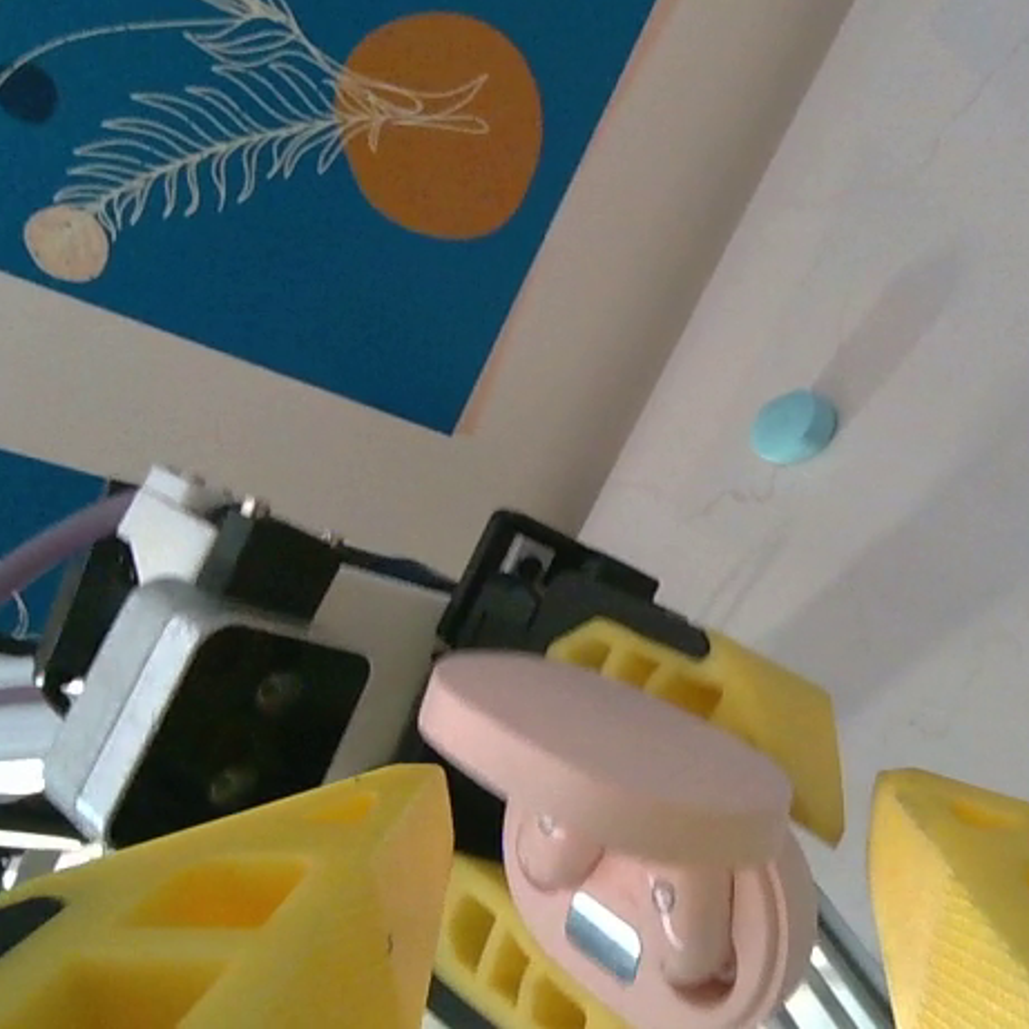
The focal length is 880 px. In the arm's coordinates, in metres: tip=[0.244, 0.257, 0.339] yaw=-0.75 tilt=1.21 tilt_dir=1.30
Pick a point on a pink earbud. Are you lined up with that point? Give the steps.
Pink earbud: at (559, 860)
Where the gripper would land if it went straight down: (753, 822)
Error right in the picture ≈ -0.050 m
Error up in the picture ≈ 0.001 m
Picture right, in the arm's axes = (cos(yaw), sin(yaw)) = (cos(-0.75), sin(-0.75)) = (0.732, -0.682)
Picture up, in the arm's axes = (-sin(yaw), cos(yaw)) = (0.682, 0.732)
Move = error right × picture right + error up × picture up = -0.050 × (0.732, -0.682) + 0.001 × (0.682, 0.732) = (-0.036, 0.035) m
New position = tip + move = (0.244, 0.257) + (-0.036, 0.035) = (0.208, 0.292) m
Length of the move = √((-0.036)² + 0.035²) = 0.050 m
Lined up (within 0.02 m)? 0.050 ≥ 0.02, so no
